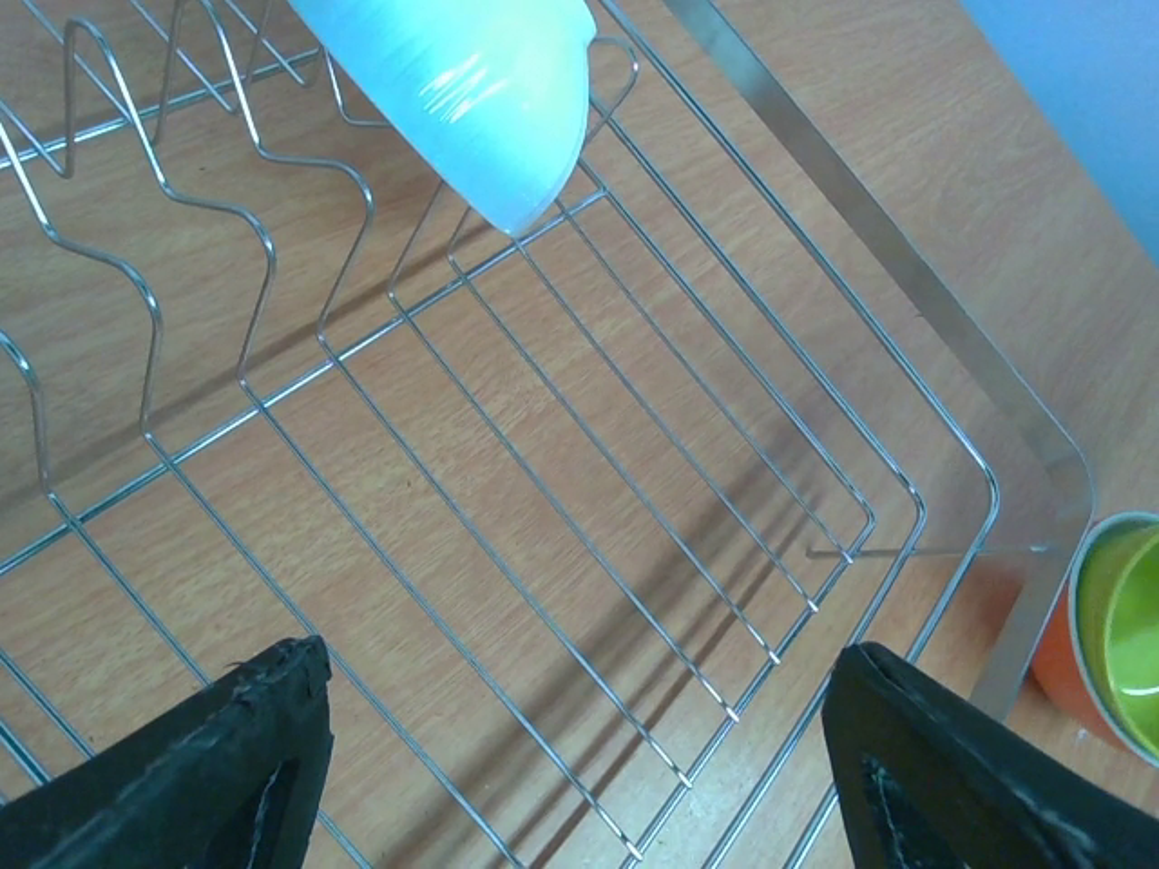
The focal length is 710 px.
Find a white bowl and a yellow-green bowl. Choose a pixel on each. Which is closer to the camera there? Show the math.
White bowl: pixel (480, 80), depth ~ 19.6 cm
Yellow-green bowl: pixel (1105, 601), depth ~ 30.2 cm
Compare the depths: 19.6 < 30.2
Answer: white bowl
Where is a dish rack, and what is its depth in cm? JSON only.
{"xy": [484, 489], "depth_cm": 27.8}
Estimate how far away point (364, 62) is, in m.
0.184
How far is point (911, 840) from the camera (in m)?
0.079
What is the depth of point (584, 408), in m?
0.308
